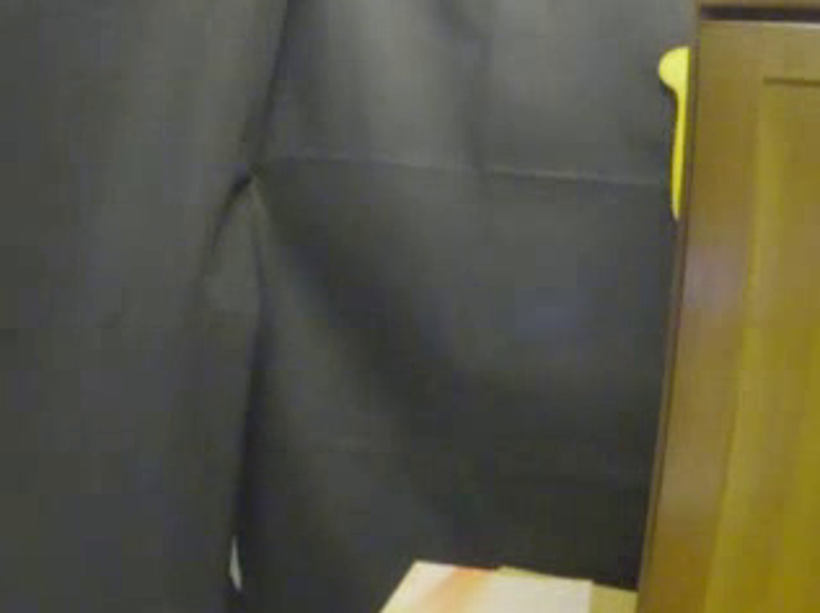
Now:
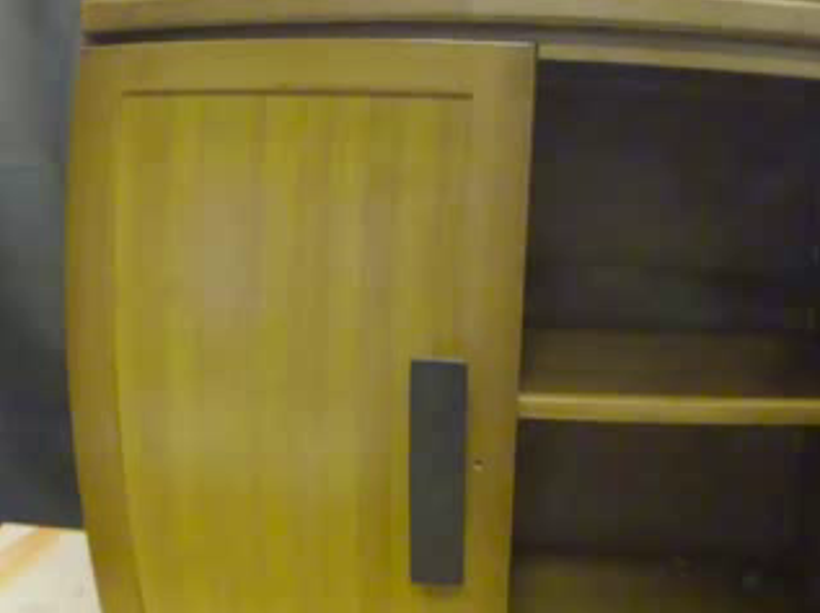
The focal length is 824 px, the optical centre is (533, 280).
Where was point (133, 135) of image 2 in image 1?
[780, 129]
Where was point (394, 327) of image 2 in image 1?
out of view
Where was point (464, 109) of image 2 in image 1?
out of view
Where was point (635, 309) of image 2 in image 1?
out of view
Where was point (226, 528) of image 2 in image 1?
out of view
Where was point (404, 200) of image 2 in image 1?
out of view
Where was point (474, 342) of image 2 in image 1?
out of view
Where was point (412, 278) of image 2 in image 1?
out of view
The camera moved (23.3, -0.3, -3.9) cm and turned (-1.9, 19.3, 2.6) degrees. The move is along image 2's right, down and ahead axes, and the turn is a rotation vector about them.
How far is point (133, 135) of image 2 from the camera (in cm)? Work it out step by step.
In image 1: (780, 129)
Lens distortion: too large to triangulate
Depth ≈ 45.4 cm
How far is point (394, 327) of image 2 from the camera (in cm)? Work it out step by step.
In image 1: out of view, so can't triangulate
Depth ≈ 46.9 cm
